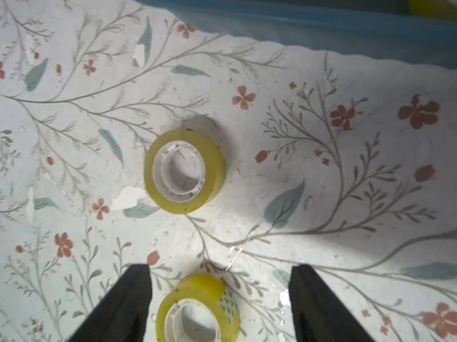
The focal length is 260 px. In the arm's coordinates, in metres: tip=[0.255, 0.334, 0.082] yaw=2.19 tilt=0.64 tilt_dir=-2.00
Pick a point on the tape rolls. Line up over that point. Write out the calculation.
Tape rolls: at (184, 171)
Going straight down, the gripper lands at: (259, 231)
Offset right in the picture ≈ -0.051 m
Offset up in the picture ≈ 0.033 m
Picture right, in the arm's axes = (cos(yaw), sin(yaw)) = (cos(2.19), sin(2.19)) = (-0.580, 0.814)
Picture up, in the arm's axes = (-sin(yaw), cos(yaw)) = (-0.814, -0.580)
Move = offset right × picture right + offset up × picture up = -0.051 × (-0.580, 0.814) + 0.033 × (-0.814, -0.580) = (0.003, -0.061) m
Target = tip + move = (0.255, 0.334) + (0.003, -0.061) = (0.258, 0.273) m
Distance to move = √(0.003² + (-0.061)²) = 0.061 m
Lined up already (within 0.02 m)? 0.061 ≥ 0.02, so no
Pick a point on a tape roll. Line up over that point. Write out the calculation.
Tape roll: at (197, 324)
Going straight down, the gripper lands at: (259, 231)
Offset right in the picture ≈ -0.041 m
Offset up in the picture ≈ -0.059 m
Picture right, in the arm's axes = (cos(yaw), sin(yaw)) = (cos(2.19), sin(2.19)) = (-0.580, 0.814)
Picture up, in the arm's axes = (-sin(yaw), cos(yaw)) = (-0.814, -0.580)
Move = offset right × picture right + offset up × picture up = -0.041 × (-0.580, 0.814) + (-0.059) × (-0.814, -0.580) = (0.072, 0.001) m
Target = tip + move = (0.255, 0.334) + (0.072, 0.001) = (0.327, 0.335) m
Distance to move = √(0.072² + 0.001²) = 0.072 m
Lined up already (within 0.02 m)? 0.072 ≥ 0.02, so no
